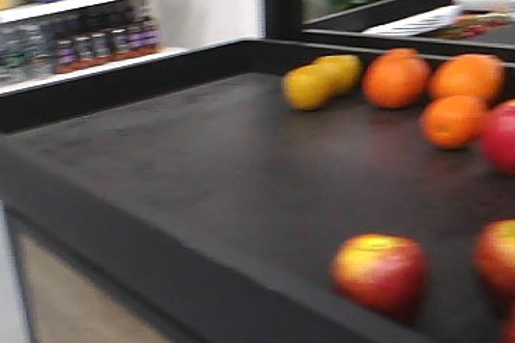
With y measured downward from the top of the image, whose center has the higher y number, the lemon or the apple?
the apple
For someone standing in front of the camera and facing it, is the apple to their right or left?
left
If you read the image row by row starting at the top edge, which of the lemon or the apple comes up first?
the lemon
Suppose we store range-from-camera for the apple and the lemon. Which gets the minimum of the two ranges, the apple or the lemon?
the apple
